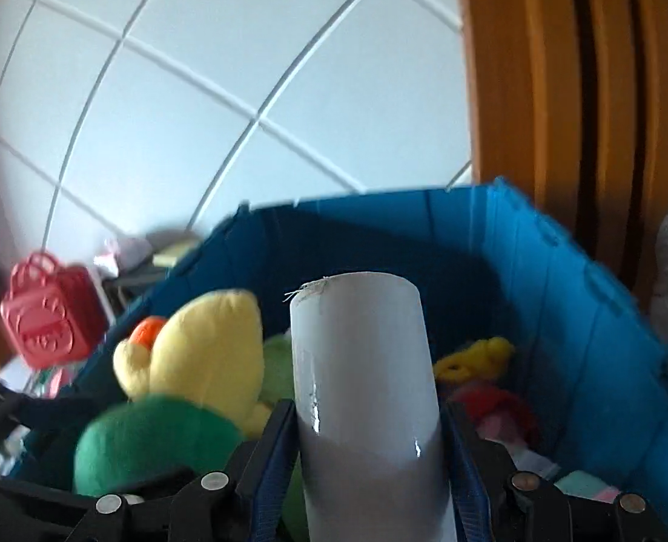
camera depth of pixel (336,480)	3.4 inches
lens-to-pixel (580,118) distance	21.3 inches
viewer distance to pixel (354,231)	22.6 inches
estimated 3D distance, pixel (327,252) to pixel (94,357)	16.0 inches
